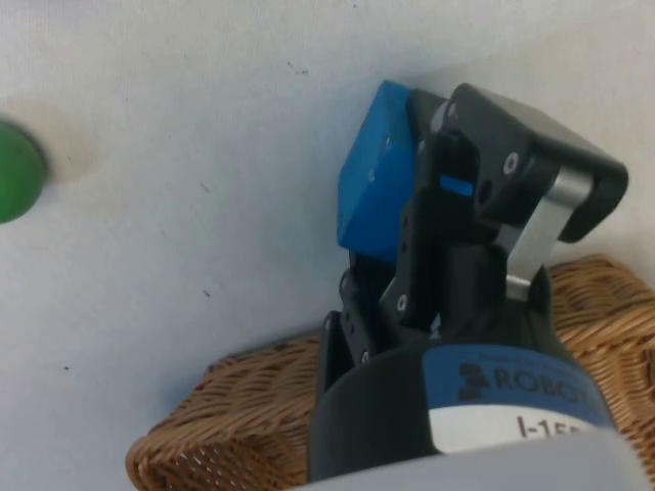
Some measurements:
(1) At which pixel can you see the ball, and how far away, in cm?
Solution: <15, 172>, 24.7 cm
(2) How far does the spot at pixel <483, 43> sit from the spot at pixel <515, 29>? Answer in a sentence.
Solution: Going straight from the spot at pixel <515, 29> to the spot at pixel <483, 43> covers 1.2 cm.
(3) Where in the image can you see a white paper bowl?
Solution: This image doesn't seem to have a white paper bowl in it.
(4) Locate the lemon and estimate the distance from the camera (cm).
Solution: The camera can't see the lemon from here.
